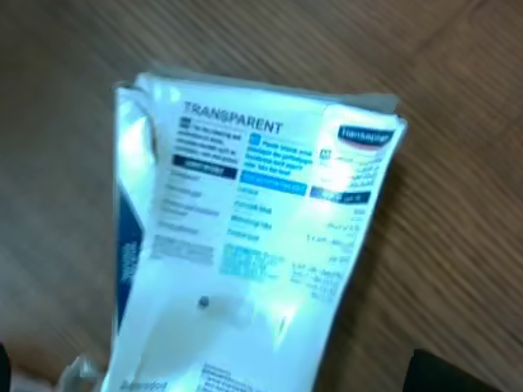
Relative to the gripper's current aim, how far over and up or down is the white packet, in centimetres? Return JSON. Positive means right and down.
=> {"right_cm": 1.0, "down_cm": -0.8}
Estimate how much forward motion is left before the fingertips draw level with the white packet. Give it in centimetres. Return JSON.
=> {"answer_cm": 2.3}
